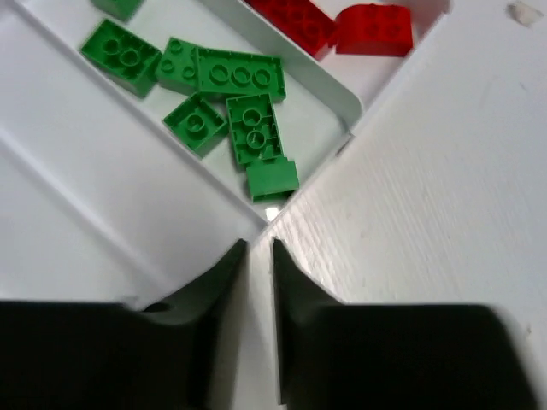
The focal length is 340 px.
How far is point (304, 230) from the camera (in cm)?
24.4
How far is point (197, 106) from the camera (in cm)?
22.9
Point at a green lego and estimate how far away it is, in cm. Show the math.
Pixel: (130, 60)
Endpoints: (90, 37), (155, 76)
Size in the image = √((155 - 90)² + (76 - 37)²) = 76 px
True size ≈ 5.1 cm
Depth = focal length · true size / size in the image = 340 · 5.1 / 76 = 22.8 cm
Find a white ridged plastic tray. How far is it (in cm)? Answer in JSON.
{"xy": [149, 213], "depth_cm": 23.4}
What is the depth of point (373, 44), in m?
0.252
